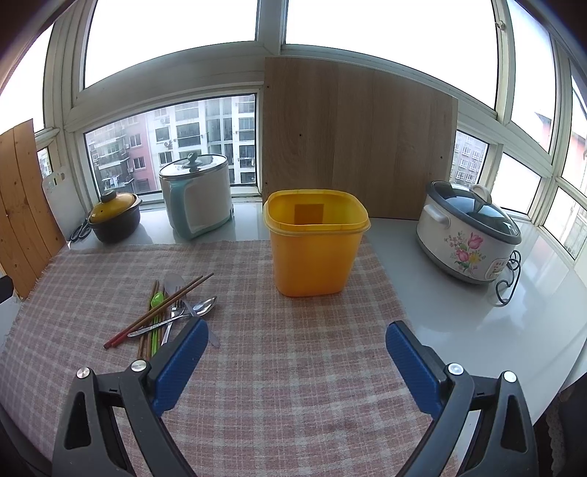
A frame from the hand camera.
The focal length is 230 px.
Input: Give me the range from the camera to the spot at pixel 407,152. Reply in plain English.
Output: Looks like 20.0 inches.
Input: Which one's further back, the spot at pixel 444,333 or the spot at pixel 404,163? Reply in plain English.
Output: The spot at pixel 404,163.
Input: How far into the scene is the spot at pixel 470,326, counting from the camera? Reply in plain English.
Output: Close to 12.5 inches.
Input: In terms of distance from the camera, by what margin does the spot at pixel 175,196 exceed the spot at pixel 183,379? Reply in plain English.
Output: Approximately 12.2 inches.
